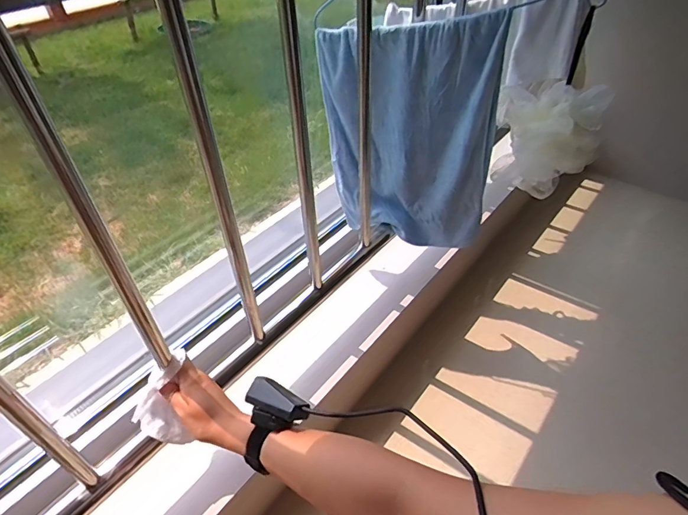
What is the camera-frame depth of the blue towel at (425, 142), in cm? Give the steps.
Opposite edges: (425, 21), (425, 247)
Actual size parallel to the image plane: about 36.9 cm
Apparent size = 247 - 21 = 226 px
Focal length: about 440 px
Depth = focal length * actual size / apparent size = 440 * 36.9 / 226 = 71.8 cm
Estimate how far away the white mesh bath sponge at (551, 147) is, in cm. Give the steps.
Opposite edges: (500, 98), (612, 98)
Actual size parallel to the image plane: about 17.3 cm
Apparent size = 612 - 500 = 112 px
Depth = focal length * actual size / apparent size = 440 * 17.3 / 112 = 68.0 cm
